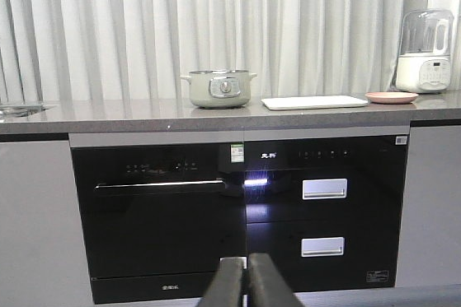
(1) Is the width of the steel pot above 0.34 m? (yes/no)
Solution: no
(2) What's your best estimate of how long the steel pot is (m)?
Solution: 0.23
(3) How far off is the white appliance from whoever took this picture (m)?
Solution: 1.78
